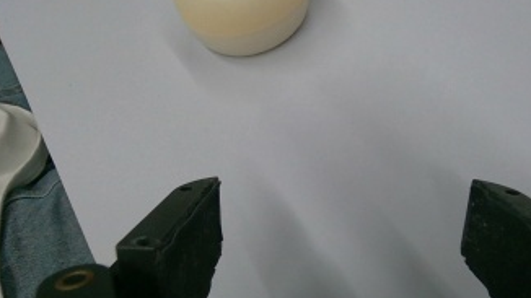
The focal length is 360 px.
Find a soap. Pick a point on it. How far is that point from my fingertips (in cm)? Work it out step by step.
Where the fingertips would meet: pixel (335, 193), depth ≈ 11.2 cm
Soap: pixel (241, 12), depth ≈ 15.3 cm
Ahead = object depth − fingertip depth = 15.3 − 11.2 = 4.1 cm
Right of the fingertips ≈ -3.7 cm
Down from the fingertips ≈ -7.6 cm
Total distance = √(ahead² + right² + down²) = √(4.1² + (-3.7)² + (-7.6)²) = 9.4 cm
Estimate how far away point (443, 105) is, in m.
0.15
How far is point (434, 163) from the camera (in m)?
0.14
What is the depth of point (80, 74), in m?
0.19
